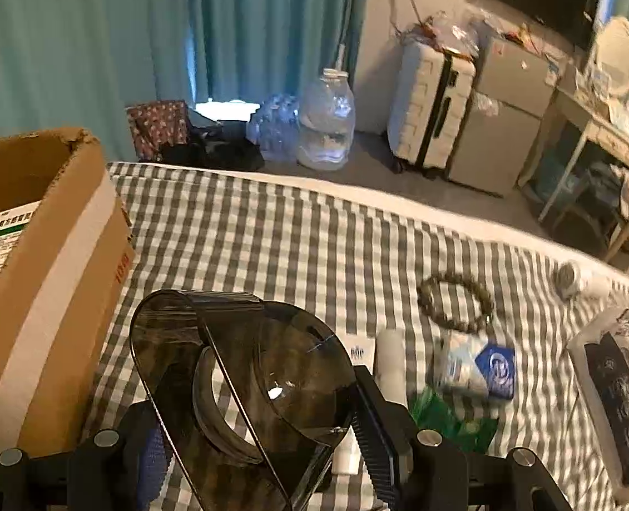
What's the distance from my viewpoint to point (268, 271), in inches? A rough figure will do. 13 in or so.
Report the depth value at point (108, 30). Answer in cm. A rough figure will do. Point (108, 30) sits about 90 cm away.
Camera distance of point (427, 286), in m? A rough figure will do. The camera is 0.33 m from point (427, 286).
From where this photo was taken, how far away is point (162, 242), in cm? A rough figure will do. About 32 cm.
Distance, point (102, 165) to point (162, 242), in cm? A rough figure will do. Close to 12 cm.
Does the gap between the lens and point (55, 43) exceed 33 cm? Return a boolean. True
